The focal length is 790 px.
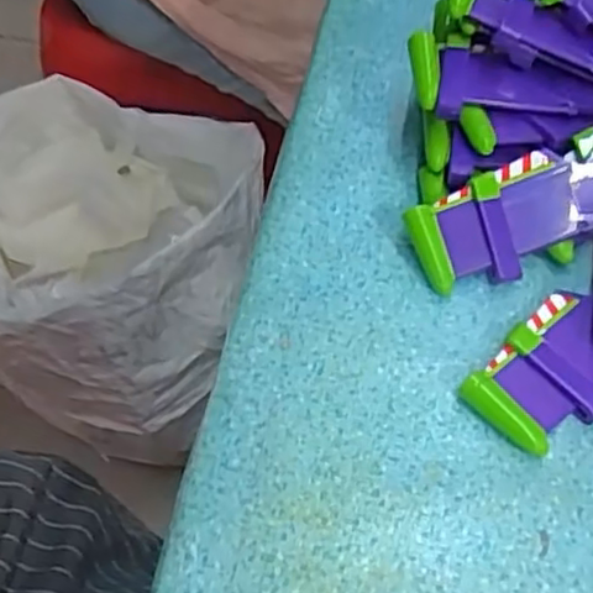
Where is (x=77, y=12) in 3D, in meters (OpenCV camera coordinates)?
(-0.225, -0.291, 0.832)

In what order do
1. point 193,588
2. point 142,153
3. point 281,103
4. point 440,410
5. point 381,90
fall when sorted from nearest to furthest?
point 193,588, point 440,410, point 381,90, point 281,103, point 142,153

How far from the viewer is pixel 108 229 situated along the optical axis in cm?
82.6

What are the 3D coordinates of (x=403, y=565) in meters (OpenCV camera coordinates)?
(0.037, 0.092, 0.267)

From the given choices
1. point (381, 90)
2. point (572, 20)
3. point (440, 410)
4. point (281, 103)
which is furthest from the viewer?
point (281, 103)

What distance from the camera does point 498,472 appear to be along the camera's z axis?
11.15 inches

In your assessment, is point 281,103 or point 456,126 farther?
point 281,103

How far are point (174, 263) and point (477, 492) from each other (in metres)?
0.48

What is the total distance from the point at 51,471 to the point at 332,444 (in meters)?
0.17

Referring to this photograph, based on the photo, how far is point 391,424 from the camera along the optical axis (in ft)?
0.97

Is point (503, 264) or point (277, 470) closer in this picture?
point (277, 470)

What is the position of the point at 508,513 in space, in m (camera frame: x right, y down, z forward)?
(0.074, 0.076, 0.275)

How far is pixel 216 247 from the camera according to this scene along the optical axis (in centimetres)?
74.3

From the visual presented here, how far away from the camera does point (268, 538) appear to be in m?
0.27

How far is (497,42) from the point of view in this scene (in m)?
0.33

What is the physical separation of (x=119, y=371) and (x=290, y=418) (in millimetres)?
471

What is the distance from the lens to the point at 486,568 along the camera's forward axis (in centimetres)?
26.5

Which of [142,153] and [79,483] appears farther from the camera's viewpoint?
[142,153]

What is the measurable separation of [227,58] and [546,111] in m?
0.44

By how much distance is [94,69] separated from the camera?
86.9 centimetres

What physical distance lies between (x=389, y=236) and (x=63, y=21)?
63.9 centimetres

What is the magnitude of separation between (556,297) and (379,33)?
6.80 inches

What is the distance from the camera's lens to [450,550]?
0.27 meters
